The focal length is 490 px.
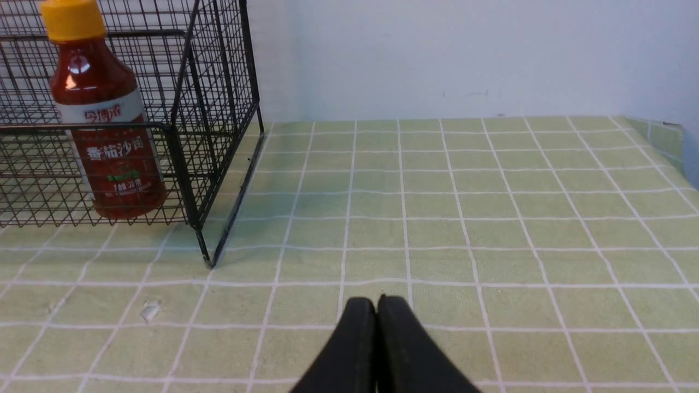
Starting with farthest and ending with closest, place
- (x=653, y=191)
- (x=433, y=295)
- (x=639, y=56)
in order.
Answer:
(x=639, y=56), (x=653, y=191), (x=433, y=295)

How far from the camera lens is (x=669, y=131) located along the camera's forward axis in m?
0.594

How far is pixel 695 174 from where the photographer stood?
644 millimetres

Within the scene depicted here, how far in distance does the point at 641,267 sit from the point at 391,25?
0.343 m

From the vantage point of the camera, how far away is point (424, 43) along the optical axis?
21.82 inches

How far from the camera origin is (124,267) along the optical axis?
375 millimetres

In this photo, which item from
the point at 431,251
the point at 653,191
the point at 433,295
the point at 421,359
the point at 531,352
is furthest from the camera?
the point at 653,191

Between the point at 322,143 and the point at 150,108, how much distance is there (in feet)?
0.734

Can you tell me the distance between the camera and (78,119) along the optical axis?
1.051ft

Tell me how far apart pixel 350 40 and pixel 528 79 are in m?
0.212

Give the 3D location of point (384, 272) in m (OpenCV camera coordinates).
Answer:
(0.026, 0.053, 0.370)

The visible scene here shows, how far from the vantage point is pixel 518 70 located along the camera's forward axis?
572 mm

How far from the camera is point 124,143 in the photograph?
0.350 metres

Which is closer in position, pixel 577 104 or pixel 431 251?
pixel 431 251

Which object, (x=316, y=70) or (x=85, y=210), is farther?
(x=316, y=70)

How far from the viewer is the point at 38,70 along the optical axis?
1.882ft

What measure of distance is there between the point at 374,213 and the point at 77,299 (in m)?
0.236

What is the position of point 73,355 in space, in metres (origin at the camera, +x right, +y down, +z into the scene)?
(-0.170, 0.095, 0.306)

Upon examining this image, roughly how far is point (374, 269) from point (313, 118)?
28.5cm

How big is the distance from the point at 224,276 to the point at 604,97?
0.489 meters

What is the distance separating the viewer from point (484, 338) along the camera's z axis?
31.6 cm

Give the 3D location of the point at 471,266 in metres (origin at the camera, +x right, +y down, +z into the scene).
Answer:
(0.092, 0.049, 0.375)

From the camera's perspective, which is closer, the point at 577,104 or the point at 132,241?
the point at 132,241
